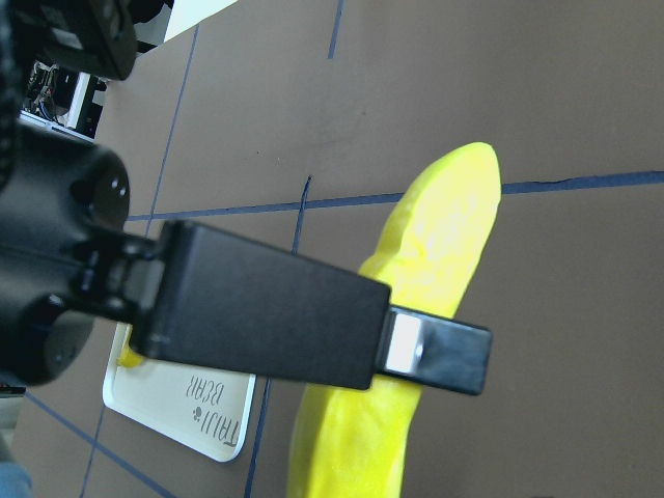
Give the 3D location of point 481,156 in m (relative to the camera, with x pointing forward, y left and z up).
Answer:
(0.166, -0.051, 0.032)

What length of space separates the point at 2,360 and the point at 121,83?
120.3 centimetres

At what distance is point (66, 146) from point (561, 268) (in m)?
0.36

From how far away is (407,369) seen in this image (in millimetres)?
136

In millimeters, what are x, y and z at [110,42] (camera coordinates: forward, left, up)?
(176, 82, 76)

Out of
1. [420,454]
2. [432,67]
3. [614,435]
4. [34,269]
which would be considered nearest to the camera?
[34,269]

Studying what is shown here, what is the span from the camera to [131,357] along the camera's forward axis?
75.5 cm

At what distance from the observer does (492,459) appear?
379mm

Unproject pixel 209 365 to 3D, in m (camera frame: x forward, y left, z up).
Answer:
(0.098, 0.025, -0.024)

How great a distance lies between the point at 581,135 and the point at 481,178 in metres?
0.29

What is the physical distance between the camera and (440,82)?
0.51 m

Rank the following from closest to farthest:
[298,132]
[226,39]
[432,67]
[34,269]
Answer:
1. [34,269]
2. [432,67]
3. [298,132]
4. [226,39]

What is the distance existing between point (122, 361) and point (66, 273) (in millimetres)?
725

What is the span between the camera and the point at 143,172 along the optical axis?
0.95 meters

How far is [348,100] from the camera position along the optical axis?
23.57 inches

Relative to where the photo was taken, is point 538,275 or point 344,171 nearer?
point 538,275

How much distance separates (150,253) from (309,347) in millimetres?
43

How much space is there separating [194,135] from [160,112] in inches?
7.02

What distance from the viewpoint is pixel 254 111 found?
0.73 metres

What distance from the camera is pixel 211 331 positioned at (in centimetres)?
9.8

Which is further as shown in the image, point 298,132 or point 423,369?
point 298,132

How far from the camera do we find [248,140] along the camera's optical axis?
0.73 metres

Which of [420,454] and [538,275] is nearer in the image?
[538,275]
